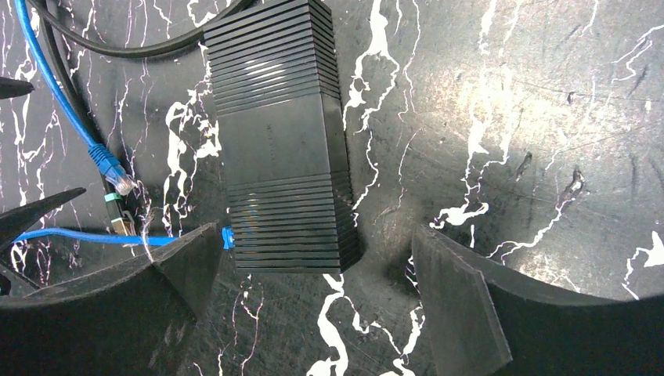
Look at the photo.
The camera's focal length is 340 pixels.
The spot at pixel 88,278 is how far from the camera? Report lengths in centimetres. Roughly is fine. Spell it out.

Nine centimetres

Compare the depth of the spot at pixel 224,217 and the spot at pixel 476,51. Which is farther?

The spot at pixel 224,217

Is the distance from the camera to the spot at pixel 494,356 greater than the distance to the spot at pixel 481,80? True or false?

False

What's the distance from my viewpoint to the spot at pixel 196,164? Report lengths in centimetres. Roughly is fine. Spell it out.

Twenty-four centimetres

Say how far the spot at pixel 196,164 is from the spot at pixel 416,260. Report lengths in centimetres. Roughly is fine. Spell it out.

Seventeen centimetres

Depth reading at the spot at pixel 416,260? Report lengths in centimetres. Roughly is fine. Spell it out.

Fourteen centimetres

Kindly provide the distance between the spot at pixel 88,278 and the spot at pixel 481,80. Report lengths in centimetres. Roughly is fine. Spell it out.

Seventeen centimetres

